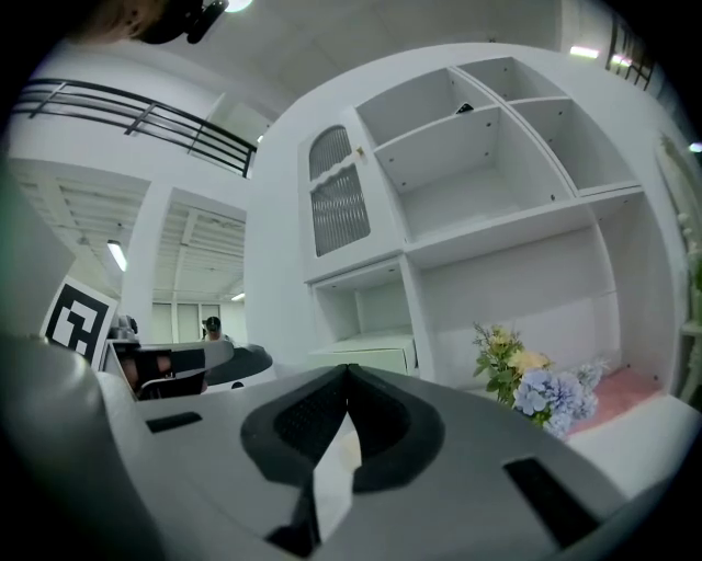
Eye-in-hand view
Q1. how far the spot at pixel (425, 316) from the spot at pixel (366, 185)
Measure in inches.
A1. about 13.8 inches

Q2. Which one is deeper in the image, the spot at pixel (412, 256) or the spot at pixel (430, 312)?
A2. the spot at pixel (430, 312)

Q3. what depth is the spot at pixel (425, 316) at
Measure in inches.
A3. about 14.5 inches

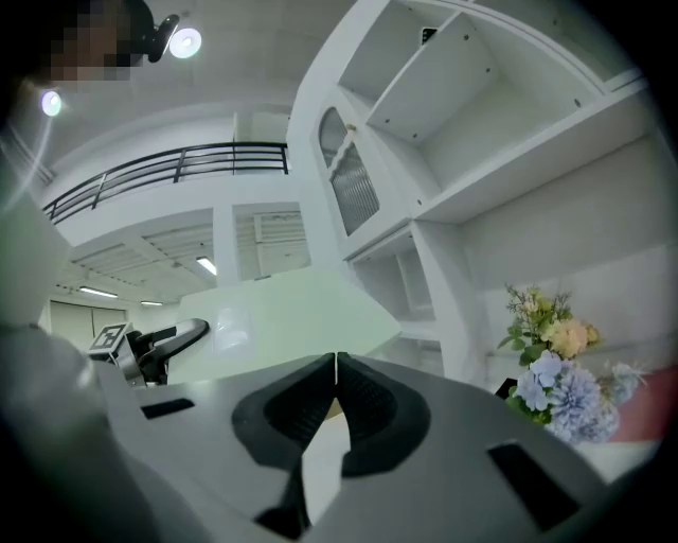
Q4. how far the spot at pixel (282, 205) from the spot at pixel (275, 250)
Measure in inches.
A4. about 62.6 inches

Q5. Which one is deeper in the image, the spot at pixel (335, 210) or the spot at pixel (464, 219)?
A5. the spot at pixel (335, 210)

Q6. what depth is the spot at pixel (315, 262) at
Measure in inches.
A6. about 60.4 inches

